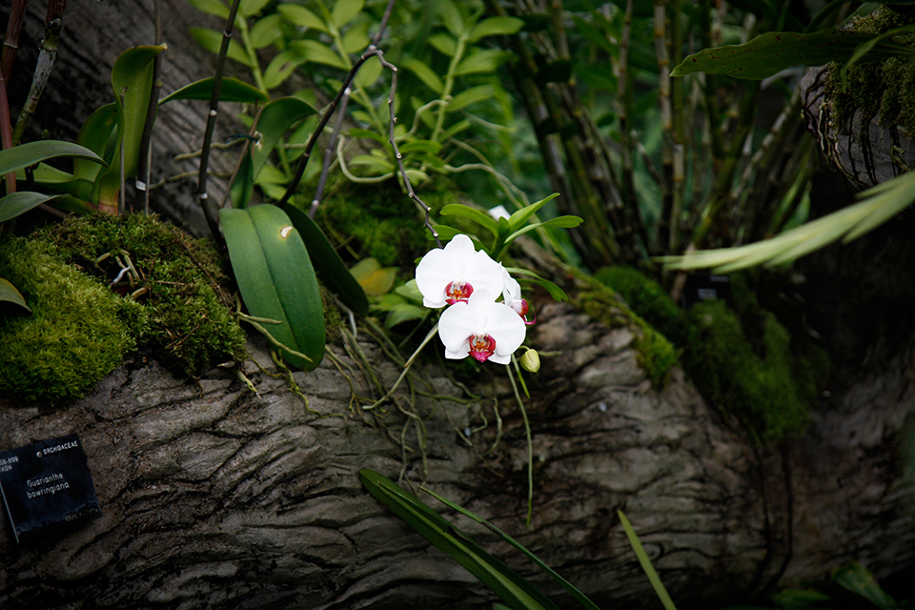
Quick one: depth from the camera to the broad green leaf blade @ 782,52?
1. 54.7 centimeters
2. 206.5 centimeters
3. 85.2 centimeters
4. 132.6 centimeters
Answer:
1
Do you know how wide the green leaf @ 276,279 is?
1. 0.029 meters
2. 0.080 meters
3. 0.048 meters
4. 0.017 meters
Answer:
2
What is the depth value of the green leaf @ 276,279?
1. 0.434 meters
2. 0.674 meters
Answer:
2
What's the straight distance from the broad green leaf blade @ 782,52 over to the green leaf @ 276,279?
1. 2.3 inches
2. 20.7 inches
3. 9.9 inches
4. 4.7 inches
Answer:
2
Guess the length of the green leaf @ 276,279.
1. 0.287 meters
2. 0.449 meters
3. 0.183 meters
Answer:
3
